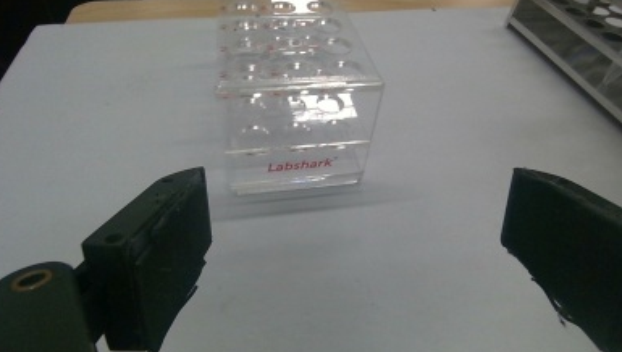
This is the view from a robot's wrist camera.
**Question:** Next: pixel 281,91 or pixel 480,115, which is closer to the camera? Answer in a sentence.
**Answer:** Of the two, pixel 281,91 and pixel 480,115, the one nearest the camera is pixel 281,91.

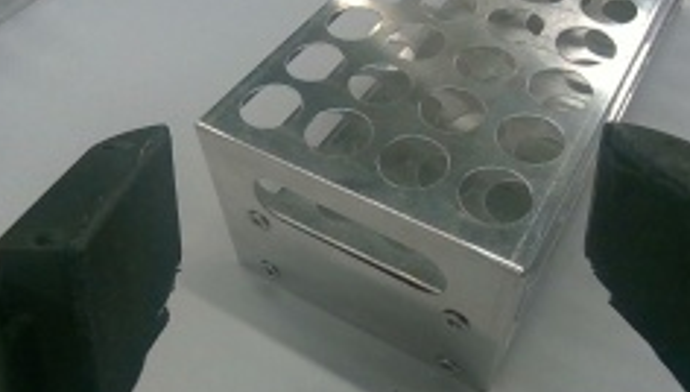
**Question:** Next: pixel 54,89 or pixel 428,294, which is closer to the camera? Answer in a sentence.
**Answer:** Of the two, pixel 54,89 and pixel 428,294, the one nearest the camera is pixel 428,294.

